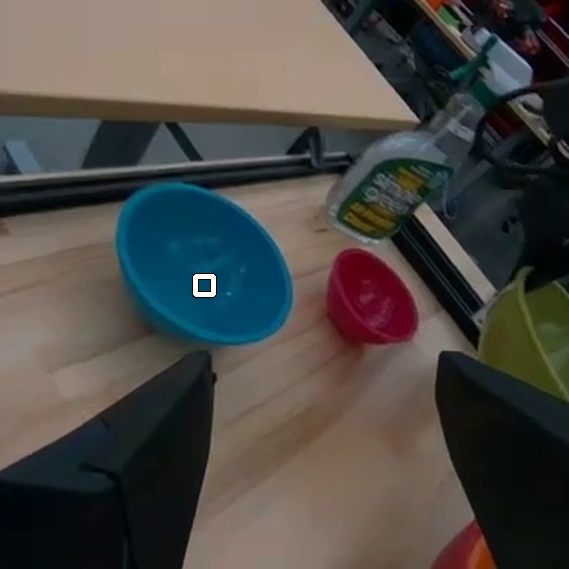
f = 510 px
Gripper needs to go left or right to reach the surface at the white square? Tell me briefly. Hmm, left.
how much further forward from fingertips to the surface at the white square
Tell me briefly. 331 millimetres.
